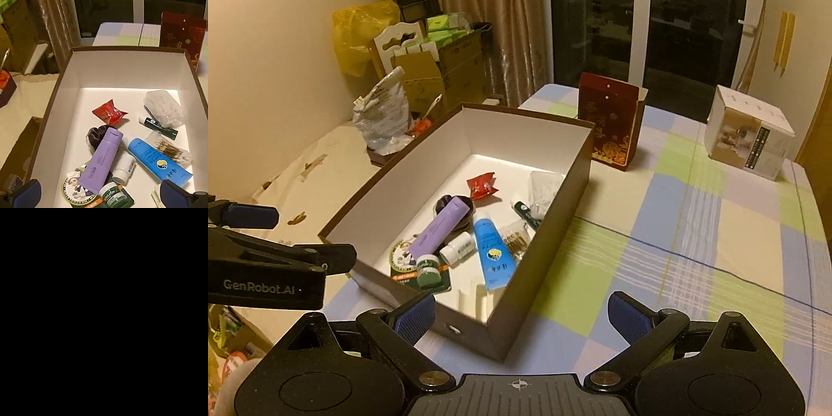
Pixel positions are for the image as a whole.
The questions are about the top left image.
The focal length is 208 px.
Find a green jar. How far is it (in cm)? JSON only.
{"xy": [115, 196], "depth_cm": 29.8}
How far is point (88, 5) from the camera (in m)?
1.66
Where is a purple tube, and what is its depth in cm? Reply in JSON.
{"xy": [101, 162], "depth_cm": 33.1}
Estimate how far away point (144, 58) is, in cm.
40.5
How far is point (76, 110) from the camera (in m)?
0.45
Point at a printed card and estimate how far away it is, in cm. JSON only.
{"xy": [90, 200], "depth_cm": 32.5}
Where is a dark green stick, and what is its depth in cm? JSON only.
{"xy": [158, 125], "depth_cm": 39.4}
